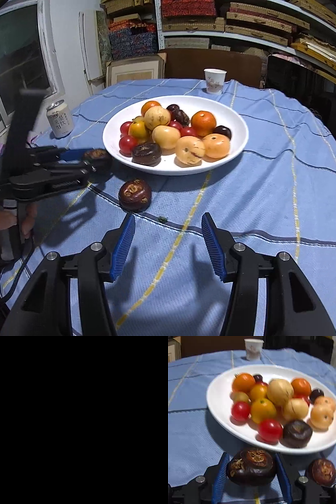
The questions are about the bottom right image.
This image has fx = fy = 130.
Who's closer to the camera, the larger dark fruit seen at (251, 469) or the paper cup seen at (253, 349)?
The larger dark fruit is nearer.
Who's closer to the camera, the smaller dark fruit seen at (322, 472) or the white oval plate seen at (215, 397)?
The smaller dark fruit is nearer.
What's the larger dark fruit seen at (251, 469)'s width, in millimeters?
About 43 millimeters.
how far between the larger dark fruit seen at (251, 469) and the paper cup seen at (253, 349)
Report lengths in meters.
~0.44 meters
